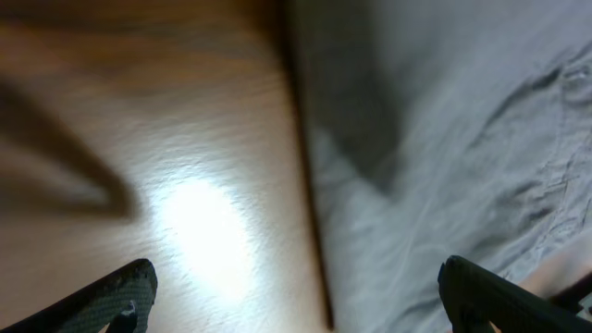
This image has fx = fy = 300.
- The surface at (508, 121) vs the surface at (40, 84): how much deeper into the scene is the first?
A) 7 cm
B) 11 cm
- B
- i need the depth for the surface at (314, 191)
A) 7 cm
B) 14 cm
C) 56 cm
D) 28 cm
- B
- Let me check the distance from the surface at (486, 117) to the surface at (40, 84).
A) 38 cm
B) 21 cm
- B
- Work out whether the surface at (425, 62) or the surface at (562, 41) is the more distant one.
A) the surface at (562, 41)
B) the surface at (425, 62)
- A
- depth of the surface at (486, 117)
A) 18 cm
B) 9 cm
C) 5 cm
- A
- How far away does the surface at (237, 152) sit from the point where this was shot?
A) 5 cm
B) 7 cm
C) 11 cm
- C
